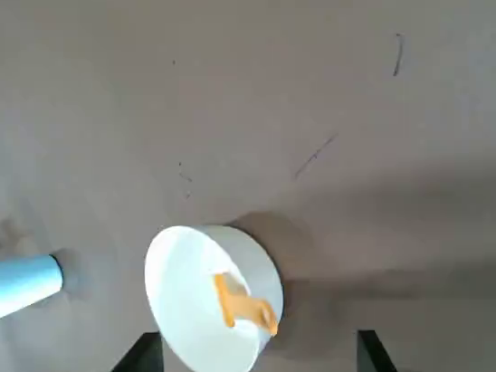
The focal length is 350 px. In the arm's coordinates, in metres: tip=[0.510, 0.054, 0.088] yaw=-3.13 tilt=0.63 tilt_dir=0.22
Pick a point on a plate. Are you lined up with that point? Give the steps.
Plate: pixel (213, 302)
Where the gripper would land if lowered straight down: (350, 269)
Gap right in the picture: about -0.121 m
Gap up in the picture: about -0.056 m
Picture right, in the arm's axes = (cos(yaw), sin(yaw)) = (cos(-3.13), sin(-3.13)) = (-1.000, -0.012)
Picture up, in the arm's axes = (-sin(yaw), cos(yaw)) = (0.012, -1.000)
Move = gap right * picture right + gap up * picture up = -0.121 * (-1.000, -0.012) + (-0.056) * (0.012, -1.000) = (0.120, 0.057) m
New position = tip + move = (0.510, 0.054) + (0.120, 0.057) = (0.630, 0.111) m
Length of the move = sqrt(0.120^2 + 0.057^2) = 0.133 m
Lined up (within 0.02 m)? 0.133 >= 0.02, so no
